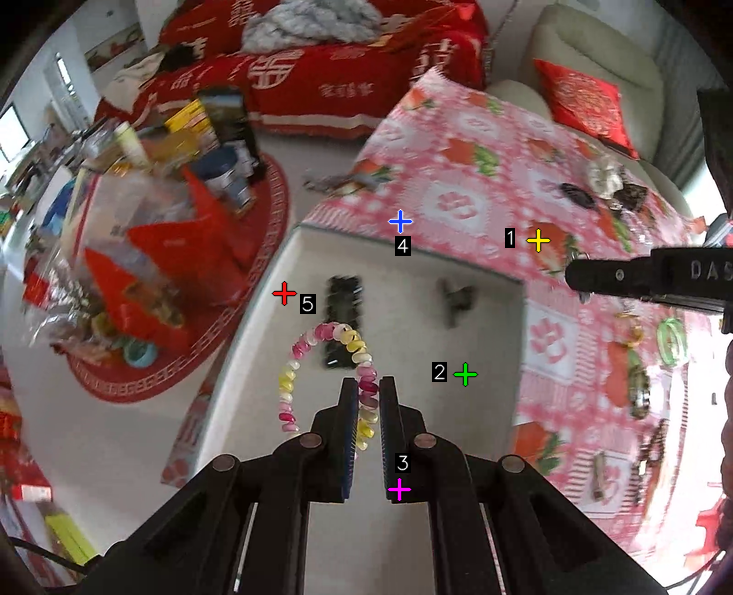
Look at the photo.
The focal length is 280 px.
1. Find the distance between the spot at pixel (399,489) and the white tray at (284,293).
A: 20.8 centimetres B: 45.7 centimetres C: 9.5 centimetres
A
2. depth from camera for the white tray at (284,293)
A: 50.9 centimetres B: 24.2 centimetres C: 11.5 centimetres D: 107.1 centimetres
B
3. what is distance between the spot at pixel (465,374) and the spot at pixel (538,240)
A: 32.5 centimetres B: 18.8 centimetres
B
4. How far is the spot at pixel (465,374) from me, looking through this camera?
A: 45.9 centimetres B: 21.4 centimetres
B
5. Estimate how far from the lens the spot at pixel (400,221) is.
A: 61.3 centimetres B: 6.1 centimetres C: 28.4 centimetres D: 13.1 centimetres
C
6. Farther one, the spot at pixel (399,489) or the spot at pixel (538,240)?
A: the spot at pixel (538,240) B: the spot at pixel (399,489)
A
